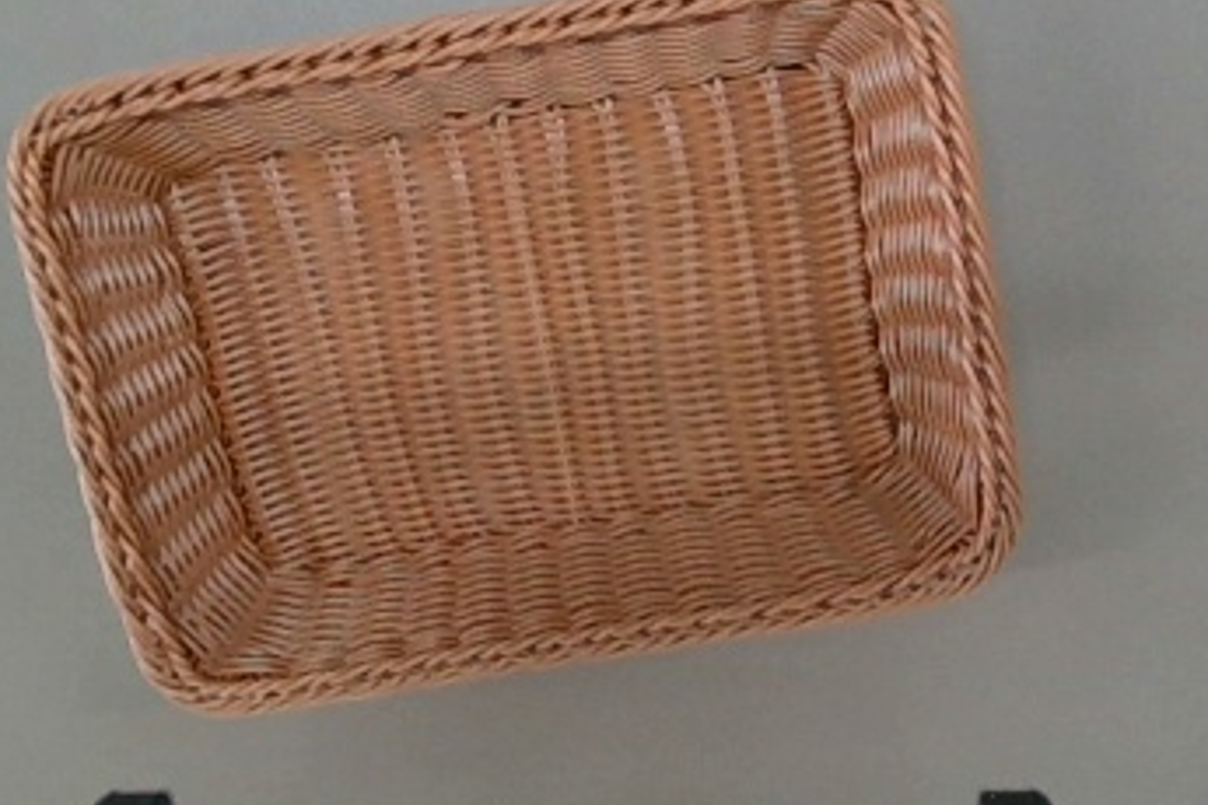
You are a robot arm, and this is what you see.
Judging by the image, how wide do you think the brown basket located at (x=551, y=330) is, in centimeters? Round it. 24 centimeters
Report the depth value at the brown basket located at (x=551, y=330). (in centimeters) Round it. 55 centimeters
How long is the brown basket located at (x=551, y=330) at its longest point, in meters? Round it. 0.34 meters
